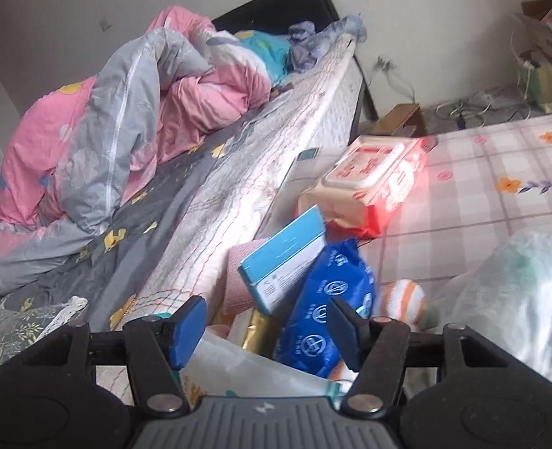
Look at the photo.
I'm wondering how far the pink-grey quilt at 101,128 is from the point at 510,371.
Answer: 87.4 centimeters
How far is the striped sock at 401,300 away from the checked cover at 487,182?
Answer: 24.8 centimeters
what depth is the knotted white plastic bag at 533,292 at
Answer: 14.1 centimeters
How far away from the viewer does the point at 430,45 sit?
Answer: 147.7 centimeters
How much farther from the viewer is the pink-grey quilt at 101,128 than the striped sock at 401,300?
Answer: 49.7 centimeters
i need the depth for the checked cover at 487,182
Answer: 37.5 centimeters
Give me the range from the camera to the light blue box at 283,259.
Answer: 24.6 centimeters
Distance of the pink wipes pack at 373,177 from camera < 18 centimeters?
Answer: no
